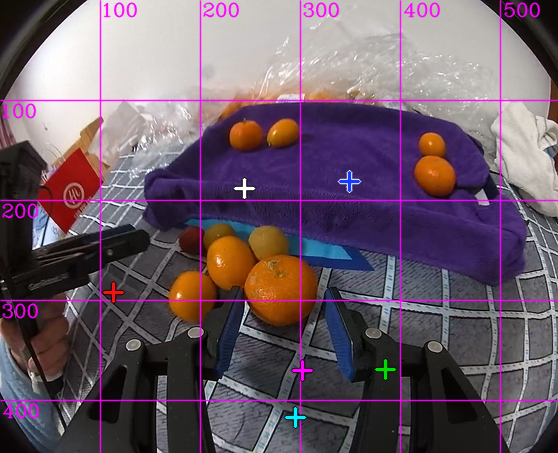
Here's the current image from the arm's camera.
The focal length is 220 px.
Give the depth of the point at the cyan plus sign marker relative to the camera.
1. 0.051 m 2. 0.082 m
2. 0.082 m
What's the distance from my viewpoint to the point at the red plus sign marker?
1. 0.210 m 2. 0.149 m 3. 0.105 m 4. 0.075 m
2. 0.149 m
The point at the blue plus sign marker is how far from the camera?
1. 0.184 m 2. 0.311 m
1. 0.184 m
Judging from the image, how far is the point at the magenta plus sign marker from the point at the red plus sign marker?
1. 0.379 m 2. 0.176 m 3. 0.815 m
2. 0.176 m
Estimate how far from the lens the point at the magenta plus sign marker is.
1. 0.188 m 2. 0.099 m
2. 0.099 m
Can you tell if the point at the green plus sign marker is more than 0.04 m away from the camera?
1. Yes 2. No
1. Yes
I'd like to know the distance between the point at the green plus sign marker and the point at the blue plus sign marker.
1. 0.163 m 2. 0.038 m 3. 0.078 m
1. 0.163 m
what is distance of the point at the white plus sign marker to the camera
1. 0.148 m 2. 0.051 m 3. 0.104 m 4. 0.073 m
1. 0.148 m
